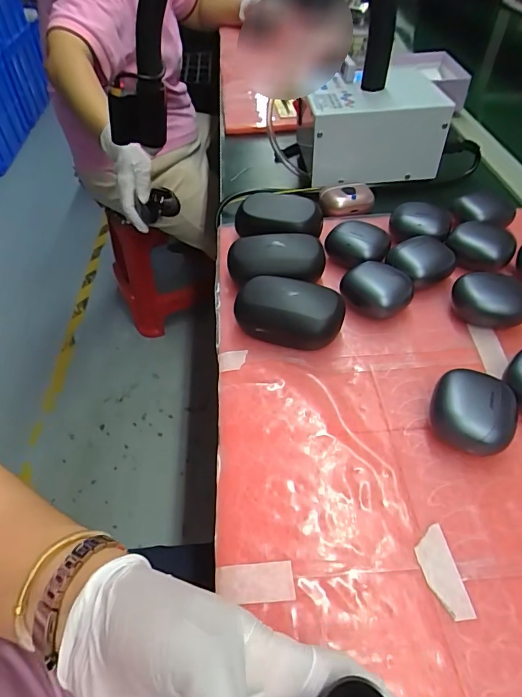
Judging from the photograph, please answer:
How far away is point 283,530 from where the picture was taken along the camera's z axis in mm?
254

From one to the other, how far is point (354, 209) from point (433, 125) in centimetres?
12.0

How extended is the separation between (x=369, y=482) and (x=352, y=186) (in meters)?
0.336

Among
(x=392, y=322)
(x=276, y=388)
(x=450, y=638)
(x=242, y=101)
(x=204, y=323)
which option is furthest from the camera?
(x=204, y=323)

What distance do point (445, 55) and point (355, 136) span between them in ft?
1.159

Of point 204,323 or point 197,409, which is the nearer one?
point 197,409

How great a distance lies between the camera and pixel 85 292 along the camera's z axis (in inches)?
58.77

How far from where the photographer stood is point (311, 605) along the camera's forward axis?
229 millimetres

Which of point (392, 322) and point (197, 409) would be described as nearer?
point (392, 322)

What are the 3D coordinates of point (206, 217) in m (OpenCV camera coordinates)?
(-0.130, -0.312, 1.023)

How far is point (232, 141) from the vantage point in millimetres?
635

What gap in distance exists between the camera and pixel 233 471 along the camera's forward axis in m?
0.283

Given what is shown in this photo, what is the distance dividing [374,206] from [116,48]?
24.00 inches

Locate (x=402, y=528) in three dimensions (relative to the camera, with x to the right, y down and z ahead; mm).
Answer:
(83, 105, 252)

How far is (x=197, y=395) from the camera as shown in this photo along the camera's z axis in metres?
1.177

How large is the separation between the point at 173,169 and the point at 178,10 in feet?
1.295

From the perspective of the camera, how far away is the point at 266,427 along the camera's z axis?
30.2 centimetres

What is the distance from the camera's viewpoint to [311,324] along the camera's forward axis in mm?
327

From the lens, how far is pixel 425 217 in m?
0.415

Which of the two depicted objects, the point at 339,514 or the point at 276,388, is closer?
the point at 339,514

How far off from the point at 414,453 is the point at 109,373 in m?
1.136

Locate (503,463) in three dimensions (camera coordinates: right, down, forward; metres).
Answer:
(0.155, 0.073, 0.274)

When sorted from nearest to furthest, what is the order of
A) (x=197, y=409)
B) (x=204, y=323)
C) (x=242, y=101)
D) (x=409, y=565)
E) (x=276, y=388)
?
1. (x=409, y=565)
2. (x=276, y=388)
3. (x=242, y=101)
4. (x=197, y=409)
5. (x=204, y=323)
